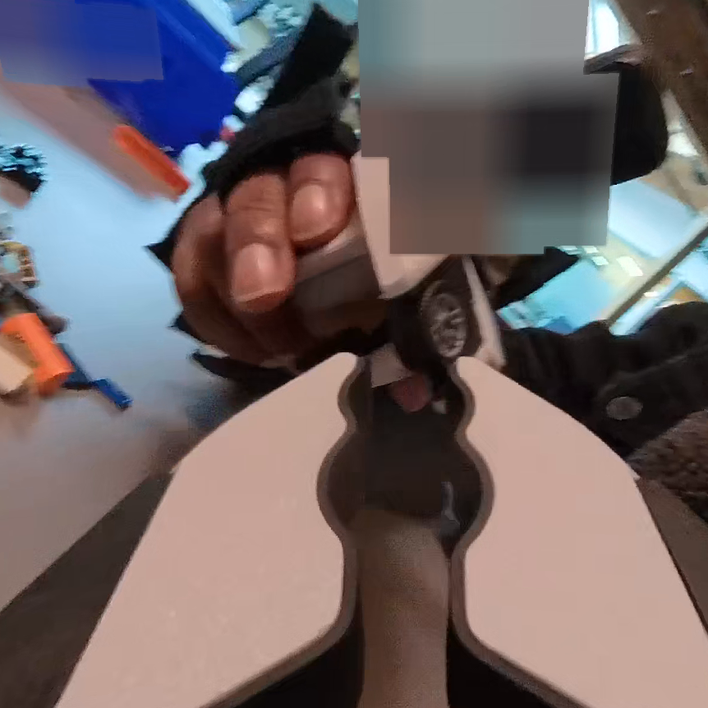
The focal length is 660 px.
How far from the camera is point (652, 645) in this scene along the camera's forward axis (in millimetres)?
65

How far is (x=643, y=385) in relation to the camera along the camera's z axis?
0.38m

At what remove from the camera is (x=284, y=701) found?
0.07 metres

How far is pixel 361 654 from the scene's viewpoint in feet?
0.26

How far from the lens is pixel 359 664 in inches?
2.98

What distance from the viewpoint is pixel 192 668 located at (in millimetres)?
66

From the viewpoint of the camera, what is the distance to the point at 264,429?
104mm
